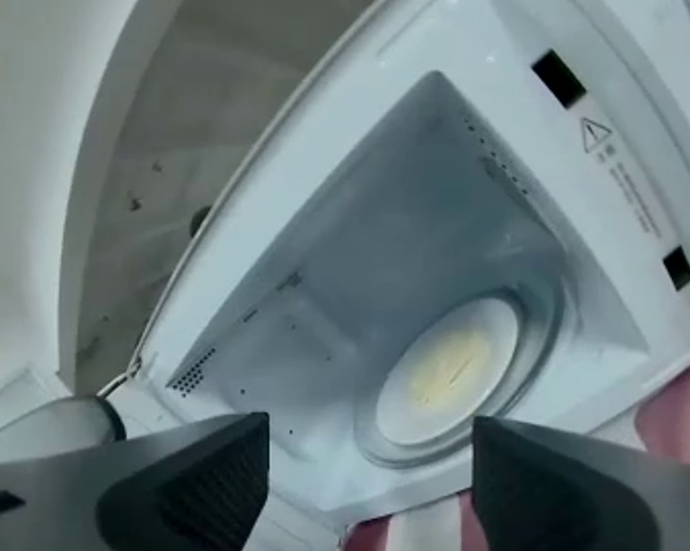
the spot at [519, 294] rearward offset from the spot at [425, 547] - 7.4 cm
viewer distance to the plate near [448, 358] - 27.7 cm
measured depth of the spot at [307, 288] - 44.7 cm
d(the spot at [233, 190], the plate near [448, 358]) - 23.5 cm
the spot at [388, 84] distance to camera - 10.8 cm
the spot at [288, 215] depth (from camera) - 14.1 cm
